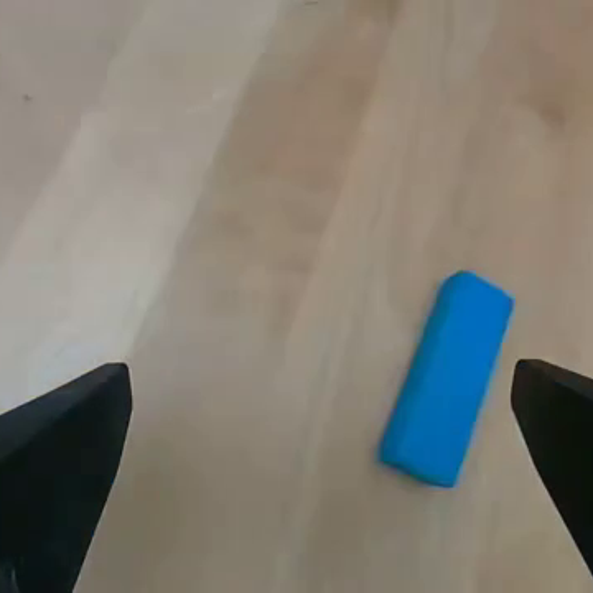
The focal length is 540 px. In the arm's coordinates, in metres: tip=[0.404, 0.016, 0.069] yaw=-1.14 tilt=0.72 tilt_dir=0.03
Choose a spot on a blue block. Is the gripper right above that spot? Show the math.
Blue block: at (450, 373)
Going straight down, the gripper lands at: (231, 421)
Error right in the picture ~ 0.073 m
Error up in the picture ~ 0.017 m
Picture right, in the arm's axes = (cos(yaw), sin(yaw)) = (cos(-1.14), sin(-1.14)) = (0.418, -0.909)
Picture up, in the arm's axes = (-sin(yaw), cos(yaw)) = (0.909, 0.418)
Move = error right * picture right + error up * picture up = 0.073 * (0.418, -0.909) + 0.017 * (0.909, 0.418) = (0.046, -0.059) m
New position = tip + move = (0.404, 0.016) + (0.046, -0.059) = (0.450, -0.043) m
Length of the move = sqrt(0.046**2 + (-0.059)**2) = 0.075 m
Lined up (within 0.02 m)? 0.075 >= 0.02, so no
